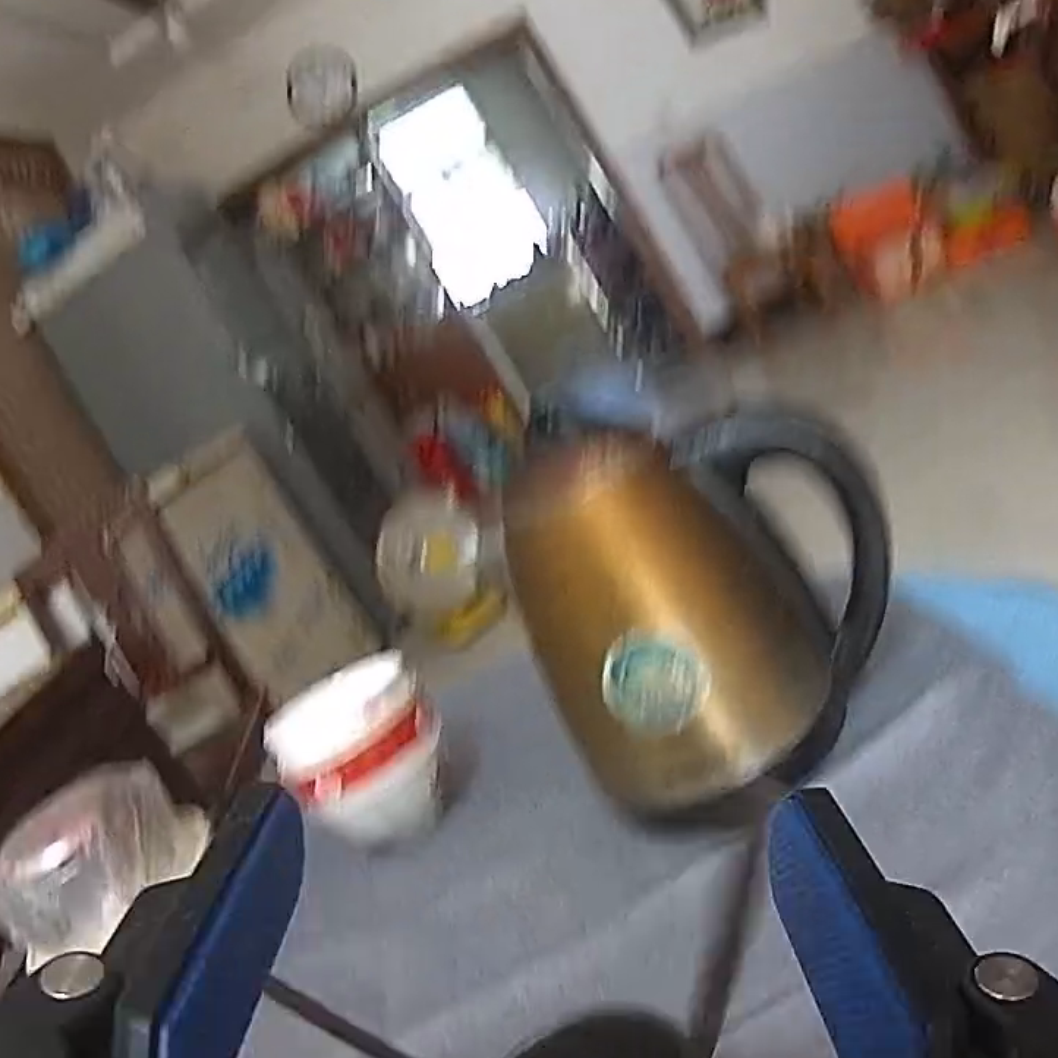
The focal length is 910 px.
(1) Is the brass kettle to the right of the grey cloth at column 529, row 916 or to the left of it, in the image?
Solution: right
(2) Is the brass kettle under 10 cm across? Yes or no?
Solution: no
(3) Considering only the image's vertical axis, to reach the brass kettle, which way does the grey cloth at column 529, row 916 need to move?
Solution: up
